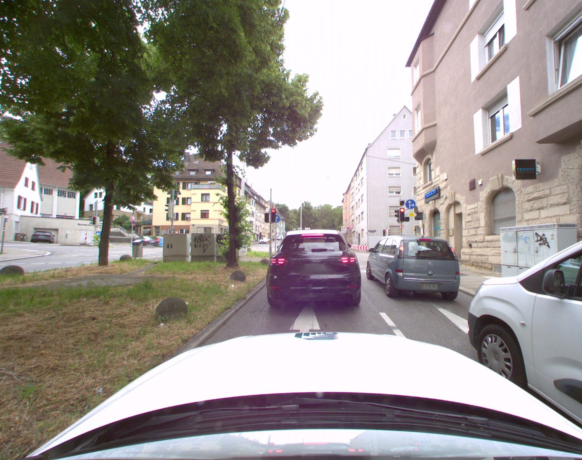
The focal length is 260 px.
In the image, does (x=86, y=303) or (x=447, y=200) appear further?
(x=447, y=200)

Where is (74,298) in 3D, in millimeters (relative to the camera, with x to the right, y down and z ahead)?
(-3882, 1222, 5094)

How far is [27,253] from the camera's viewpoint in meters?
19.2

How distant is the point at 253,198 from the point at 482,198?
62.7 meters

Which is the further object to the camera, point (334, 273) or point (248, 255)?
point (248, 255)

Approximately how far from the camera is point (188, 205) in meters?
52.5

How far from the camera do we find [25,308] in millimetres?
4434

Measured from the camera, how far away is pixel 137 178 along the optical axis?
9.80 m

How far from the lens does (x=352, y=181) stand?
172 feet

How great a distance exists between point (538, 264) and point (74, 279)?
10.4 meters

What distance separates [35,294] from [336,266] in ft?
18.7

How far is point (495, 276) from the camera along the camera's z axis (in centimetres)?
271

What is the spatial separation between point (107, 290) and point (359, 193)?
1660 inches

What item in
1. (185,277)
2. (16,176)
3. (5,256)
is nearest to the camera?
(185,277)

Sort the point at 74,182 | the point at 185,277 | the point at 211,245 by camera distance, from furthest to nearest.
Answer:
1. the point at 211,245
2. the point at 74,182
3. the point at 185,277

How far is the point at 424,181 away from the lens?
16.2 m

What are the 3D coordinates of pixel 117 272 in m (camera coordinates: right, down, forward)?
(-5.87, 1.45, 9.51)

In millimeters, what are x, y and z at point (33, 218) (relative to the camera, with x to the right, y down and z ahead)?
(-32827, -1452, 36671)

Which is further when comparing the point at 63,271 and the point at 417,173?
the point at 417,173

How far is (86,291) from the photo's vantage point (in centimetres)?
555

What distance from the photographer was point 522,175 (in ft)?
24.5

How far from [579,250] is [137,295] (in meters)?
6.53

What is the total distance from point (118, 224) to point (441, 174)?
64.1 meters
